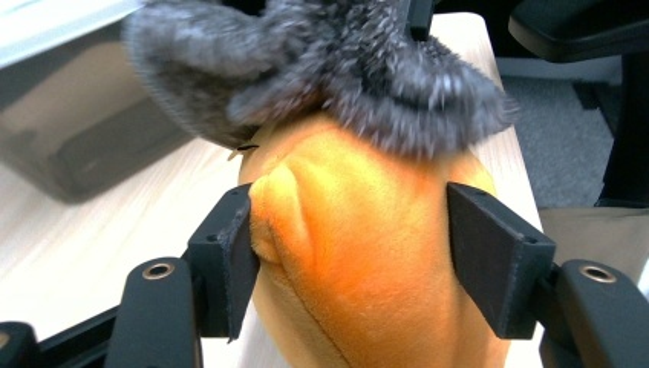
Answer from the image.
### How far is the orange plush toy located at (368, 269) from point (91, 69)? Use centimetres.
roughly 24.8 cm

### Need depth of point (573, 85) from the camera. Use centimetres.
roughly 126.8 cm

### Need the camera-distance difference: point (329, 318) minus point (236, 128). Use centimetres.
roughly -2.1 cm

